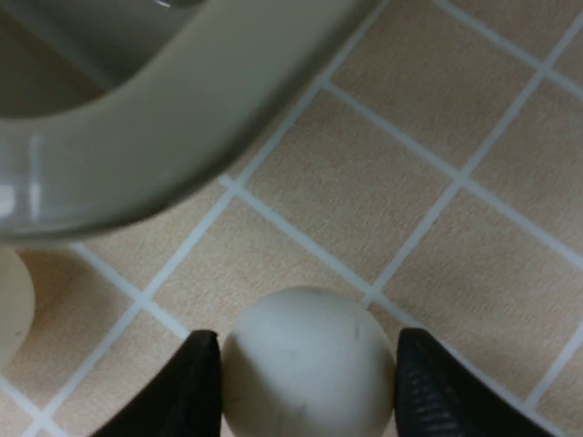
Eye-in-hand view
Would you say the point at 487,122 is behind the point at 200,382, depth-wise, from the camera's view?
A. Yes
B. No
A. Yes
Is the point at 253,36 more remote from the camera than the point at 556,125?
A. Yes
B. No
B. No
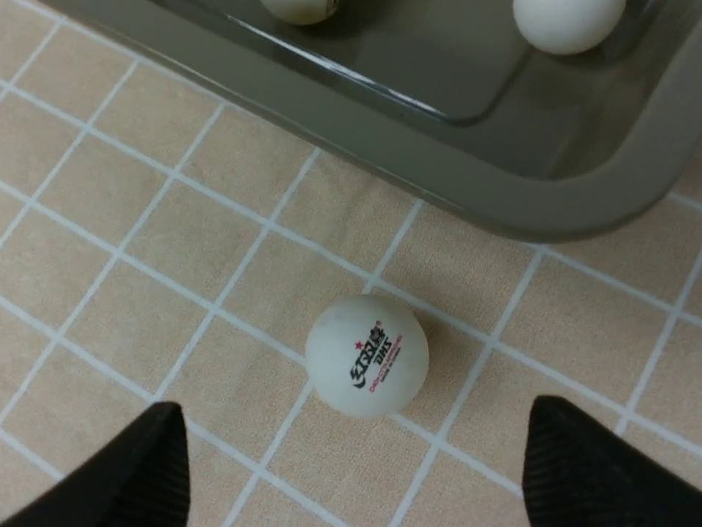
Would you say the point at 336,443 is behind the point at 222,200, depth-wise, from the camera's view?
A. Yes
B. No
B. No
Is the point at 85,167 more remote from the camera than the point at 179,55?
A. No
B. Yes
B. Yes
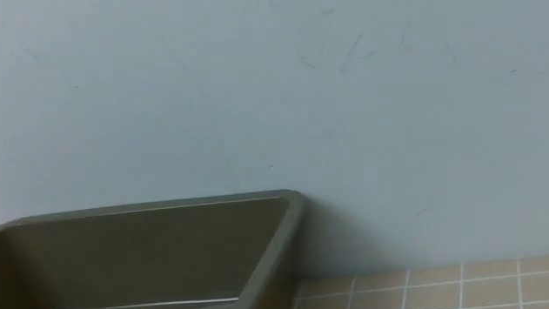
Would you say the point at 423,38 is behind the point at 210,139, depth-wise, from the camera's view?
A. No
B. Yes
A. No
